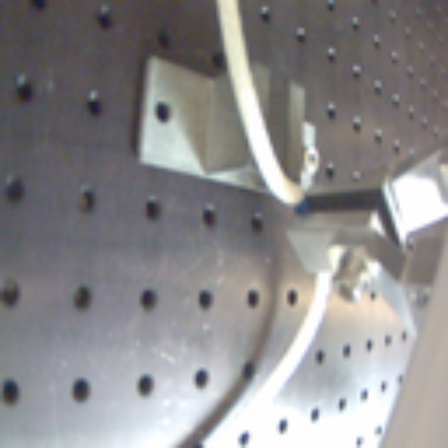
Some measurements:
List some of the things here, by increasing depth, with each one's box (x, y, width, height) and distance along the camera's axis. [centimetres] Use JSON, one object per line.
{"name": "white cable", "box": [217, 0, 87, 206], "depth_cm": 11.4}
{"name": "metal block", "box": [140, 56, 175, 136], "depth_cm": 13.3}
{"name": "white cable", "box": [206, 273, 126, 175], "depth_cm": 15.8}

